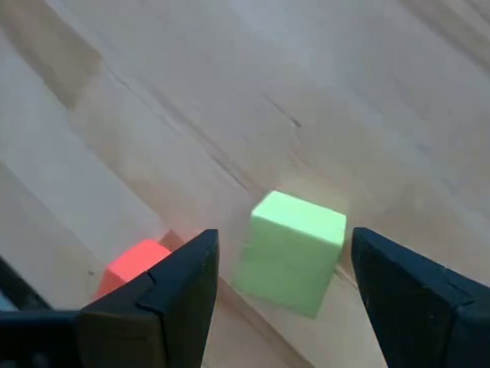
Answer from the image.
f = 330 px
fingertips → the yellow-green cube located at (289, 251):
1.2 cm
